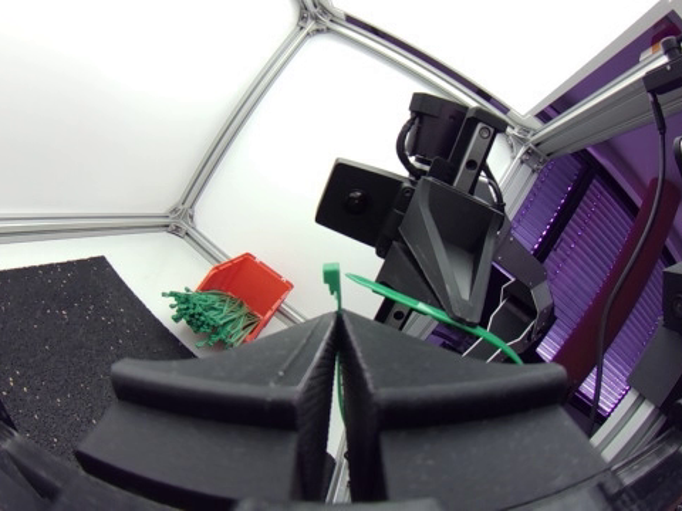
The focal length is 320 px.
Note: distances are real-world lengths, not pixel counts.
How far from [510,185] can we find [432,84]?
1.105ft

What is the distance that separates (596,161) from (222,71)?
2.89 meters

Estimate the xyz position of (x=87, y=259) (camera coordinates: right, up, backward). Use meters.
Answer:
(-0.487, -0.018, -0.480)

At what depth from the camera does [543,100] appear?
532 millimetres

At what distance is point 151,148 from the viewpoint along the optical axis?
2.092 ft

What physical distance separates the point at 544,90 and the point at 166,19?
76.5 cm

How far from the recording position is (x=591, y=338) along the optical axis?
5.746ft

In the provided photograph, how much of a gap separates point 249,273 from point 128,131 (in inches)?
17.12

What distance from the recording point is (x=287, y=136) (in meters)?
0.83

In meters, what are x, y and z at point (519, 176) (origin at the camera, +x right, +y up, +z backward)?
(0.457, 0.194, -0.716)

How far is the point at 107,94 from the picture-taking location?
427 millimetres

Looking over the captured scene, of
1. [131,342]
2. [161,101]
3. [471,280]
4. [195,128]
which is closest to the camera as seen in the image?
[471,280]

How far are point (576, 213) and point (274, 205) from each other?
8.527 feet

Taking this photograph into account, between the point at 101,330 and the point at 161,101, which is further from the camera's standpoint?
the point at 161,101

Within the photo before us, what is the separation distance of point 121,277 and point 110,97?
357 mm

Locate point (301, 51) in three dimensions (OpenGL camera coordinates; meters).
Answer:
(-0.113, 0.588, -0.795)

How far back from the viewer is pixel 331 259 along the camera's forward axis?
0.85 metres

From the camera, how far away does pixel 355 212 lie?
0.657 feet

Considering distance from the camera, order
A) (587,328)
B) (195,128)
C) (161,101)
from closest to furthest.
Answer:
1. (161,101)
2. (195,128)
3. (587,328)

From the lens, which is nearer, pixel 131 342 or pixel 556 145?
pixel 131 342

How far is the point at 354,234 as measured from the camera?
20.5 cm

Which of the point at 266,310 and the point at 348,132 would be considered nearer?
the point at 266,310

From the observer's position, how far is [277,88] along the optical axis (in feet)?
2.69
